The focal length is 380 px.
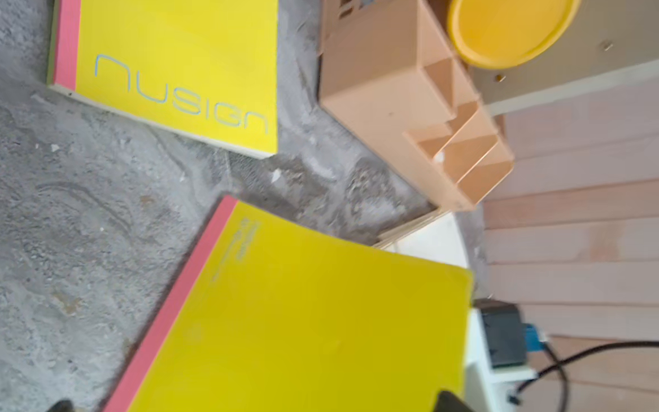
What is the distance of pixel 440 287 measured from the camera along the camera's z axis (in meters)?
0.20

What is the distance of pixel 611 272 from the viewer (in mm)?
734

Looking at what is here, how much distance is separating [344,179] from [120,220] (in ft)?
0.76

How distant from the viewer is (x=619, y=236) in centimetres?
74.2

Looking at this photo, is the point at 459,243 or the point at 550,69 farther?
the point at 459,243

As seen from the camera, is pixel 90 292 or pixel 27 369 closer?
pixel 27 369

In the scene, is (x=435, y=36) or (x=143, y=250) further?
(x=435, y=36)

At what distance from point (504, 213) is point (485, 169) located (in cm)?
30.5

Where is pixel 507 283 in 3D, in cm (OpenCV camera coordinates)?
(32.5, 13.6, 80.5)

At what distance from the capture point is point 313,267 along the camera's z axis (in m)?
0.22

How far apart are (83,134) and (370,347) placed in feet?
0.56

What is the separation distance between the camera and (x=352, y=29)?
342mm

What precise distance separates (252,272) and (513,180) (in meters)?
0.75

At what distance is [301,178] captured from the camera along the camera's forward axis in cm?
31.5

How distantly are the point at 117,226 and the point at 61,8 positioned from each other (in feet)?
0.33

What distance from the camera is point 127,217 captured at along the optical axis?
0.591 ft

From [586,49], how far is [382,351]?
1.250ft

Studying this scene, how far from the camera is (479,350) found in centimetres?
21.7

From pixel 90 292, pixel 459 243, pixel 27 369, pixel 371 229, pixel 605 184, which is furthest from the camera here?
pixel 605 184

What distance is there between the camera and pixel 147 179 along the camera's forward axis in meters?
0.19

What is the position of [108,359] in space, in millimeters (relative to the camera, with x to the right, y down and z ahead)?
(-105, 68, 164)

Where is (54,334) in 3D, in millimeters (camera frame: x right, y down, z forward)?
(-119, 52, 146)

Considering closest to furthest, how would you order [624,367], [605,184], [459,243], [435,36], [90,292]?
1. [90,292]
2. [435,36]
3. [459,243]
4. [624,367]
5. [605,184]
